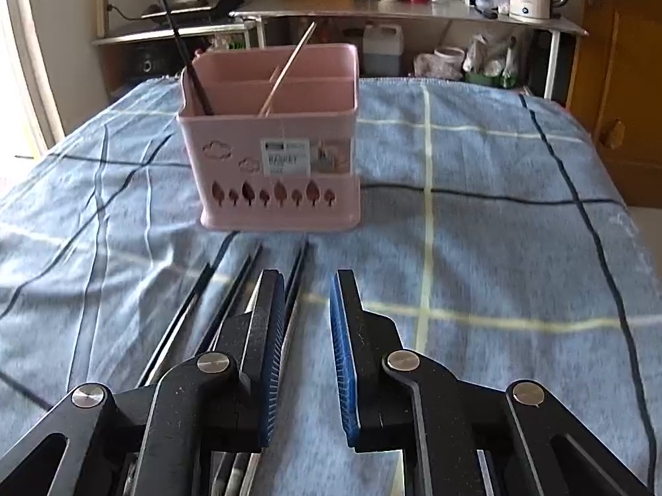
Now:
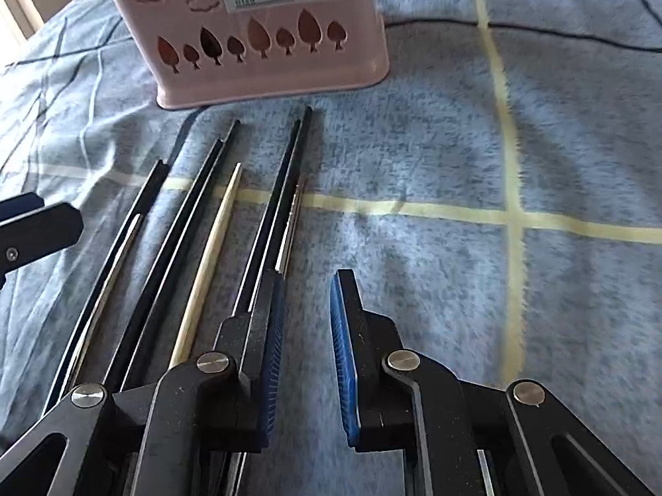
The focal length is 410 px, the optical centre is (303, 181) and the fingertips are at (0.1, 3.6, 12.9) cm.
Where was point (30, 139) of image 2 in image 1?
[95, 227]
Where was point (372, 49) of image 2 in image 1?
[350, 207]
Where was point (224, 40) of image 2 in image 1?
[258, 191]
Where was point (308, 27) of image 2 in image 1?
[312, 191]
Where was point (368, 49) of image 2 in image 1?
[348, 207]
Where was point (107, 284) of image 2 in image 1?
[173, 336]
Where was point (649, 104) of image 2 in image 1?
[533, 245]
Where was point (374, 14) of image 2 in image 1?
[353, 187]
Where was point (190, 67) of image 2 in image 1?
[231, 204]
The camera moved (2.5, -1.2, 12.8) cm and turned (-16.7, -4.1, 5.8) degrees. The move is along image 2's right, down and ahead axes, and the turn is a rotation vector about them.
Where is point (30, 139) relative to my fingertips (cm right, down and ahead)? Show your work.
Match in image 1: (95, 227)
Lens distortion: too large to triangulate
Estimated depth ≈ 26.5 cm
Right of the camera ≈ -21.2 cm
Down from the camera ≈ -3.3 cm
Offset = (right, down, depth) − fingertips = (-21.2, -3.3, 26.5) − (0.1, 3.6, 12.9) = (-21.3, -6.9, 13.6) cm
Between the fingers? no
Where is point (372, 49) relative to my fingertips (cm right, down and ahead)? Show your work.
Match in image 1: (350, 207)
Lens distortion: too large to triangulate
Estimated depth ≈ 21.3 cm
Right of the camera ≈ 3.7 cm
Down from the camera ≈ -7.2 cm
Offset = (right, down, depth) − fingertips = (3.7, -7.2, 21.3) − (0.1, 3.6, 12.9) = (3.6, -10.8, 8.4) cm
Between the fingers? no
